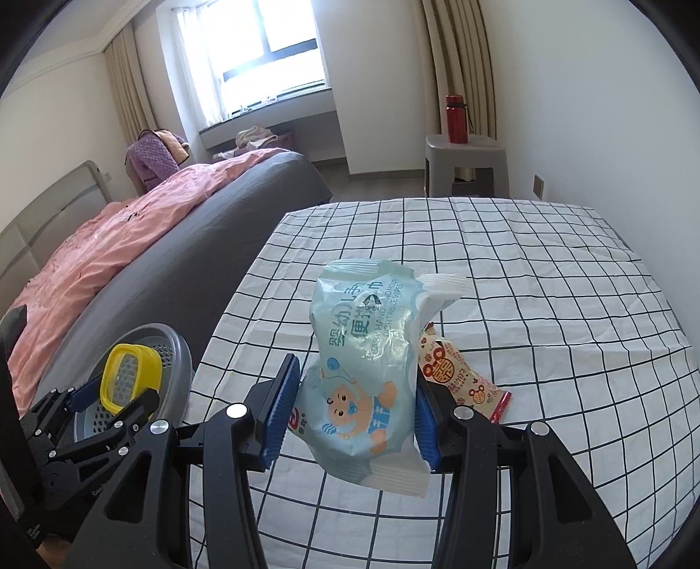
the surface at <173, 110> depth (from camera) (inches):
65
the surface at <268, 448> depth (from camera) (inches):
3
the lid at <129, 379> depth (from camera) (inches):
6
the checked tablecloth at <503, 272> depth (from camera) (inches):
12
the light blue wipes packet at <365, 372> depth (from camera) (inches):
4
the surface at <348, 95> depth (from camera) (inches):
58
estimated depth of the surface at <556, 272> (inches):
12
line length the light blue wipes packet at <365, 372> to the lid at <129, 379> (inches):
7
